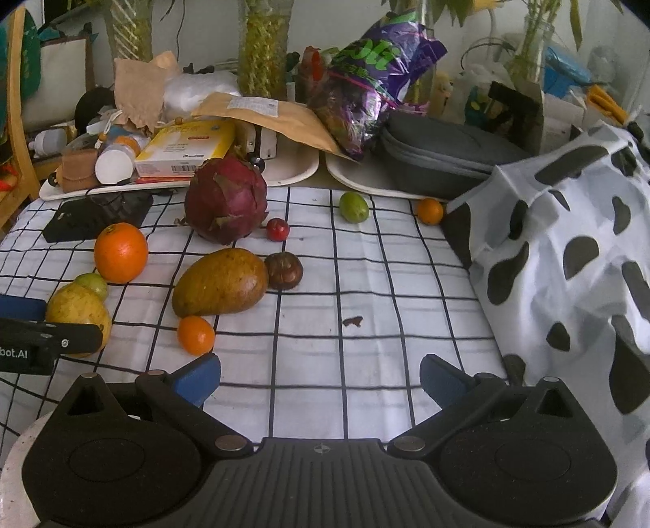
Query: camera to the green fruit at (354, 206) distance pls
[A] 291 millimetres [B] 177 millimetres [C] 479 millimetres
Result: [A] 291 millimetres
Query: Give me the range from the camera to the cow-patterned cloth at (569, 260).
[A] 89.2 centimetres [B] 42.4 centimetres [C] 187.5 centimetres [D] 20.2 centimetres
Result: [D] 20.2 centimetres
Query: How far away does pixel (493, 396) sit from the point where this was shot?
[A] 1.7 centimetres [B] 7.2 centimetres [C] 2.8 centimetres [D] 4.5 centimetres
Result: [B] 7.2 centimetres
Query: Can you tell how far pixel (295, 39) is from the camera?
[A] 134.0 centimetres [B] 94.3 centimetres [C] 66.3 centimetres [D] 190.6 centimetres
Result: [C] 66.3 centimetres
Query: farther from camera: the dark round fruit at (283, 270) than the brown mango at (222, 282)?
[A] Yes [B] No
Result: [A] Yes
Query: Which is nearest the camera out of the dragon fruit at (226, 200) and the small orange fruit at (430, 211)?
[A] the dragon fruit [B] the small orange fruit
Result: [A] the dragon fruit
